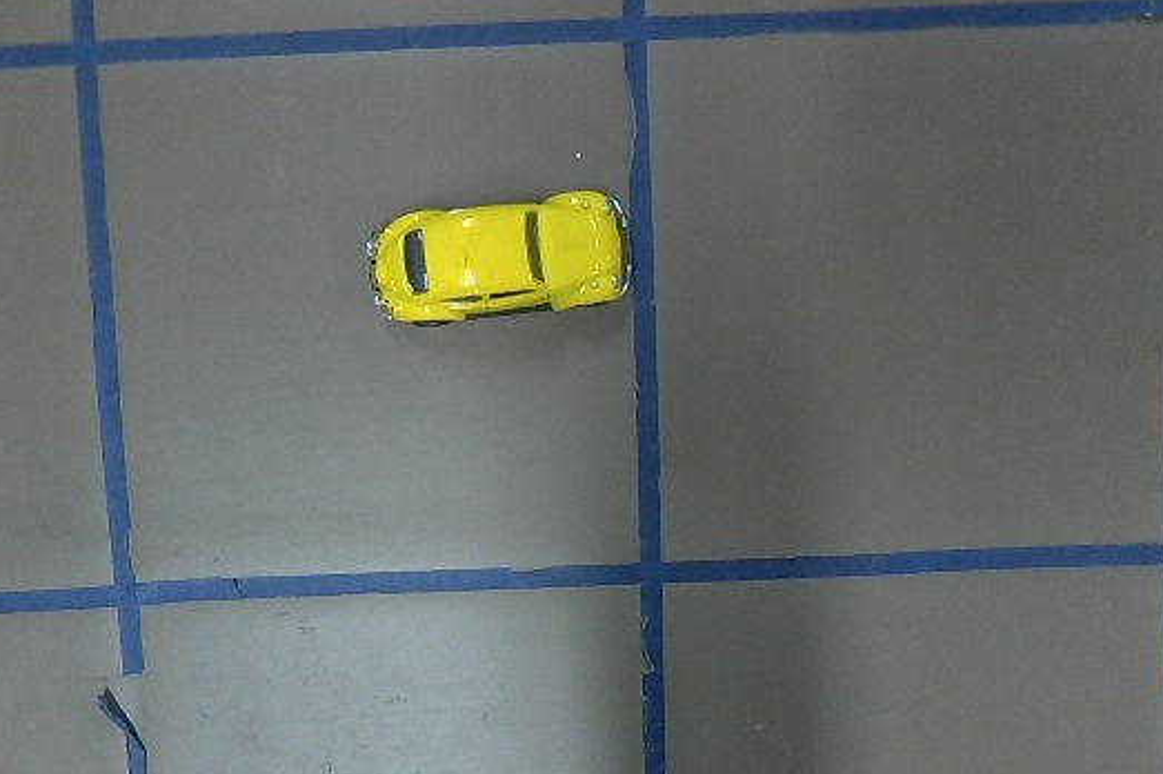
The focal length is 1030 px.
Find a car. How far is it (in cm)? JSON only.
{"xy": [468, 263], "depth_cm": 42.3}
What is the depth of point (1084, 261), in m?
0.457
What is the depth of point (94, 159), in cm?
45.2
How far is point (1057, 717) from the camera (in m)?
0.478
